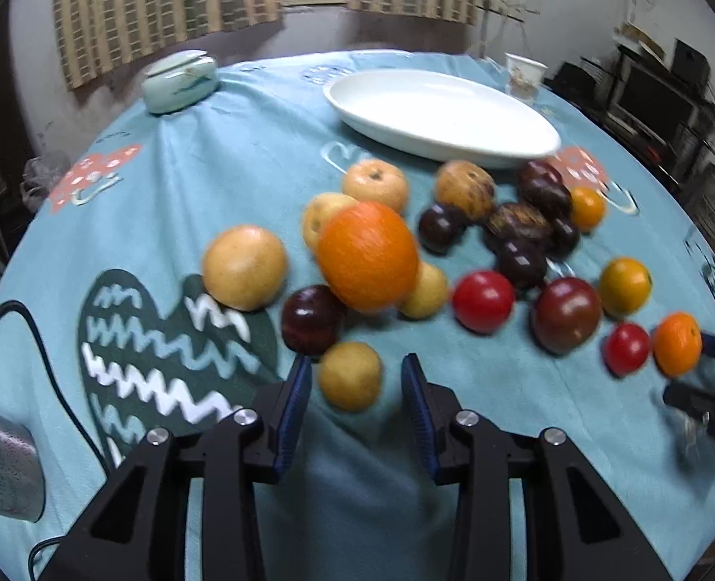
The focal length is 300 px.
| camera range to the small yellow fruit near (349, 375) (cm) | 11 |
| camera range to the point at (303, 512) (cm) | 9 |
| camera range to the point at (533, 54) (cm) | 85 |
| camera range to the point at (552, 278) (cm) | 17 |
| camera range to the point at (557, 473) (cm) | 5 |
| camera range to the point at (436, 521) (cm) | 9 |
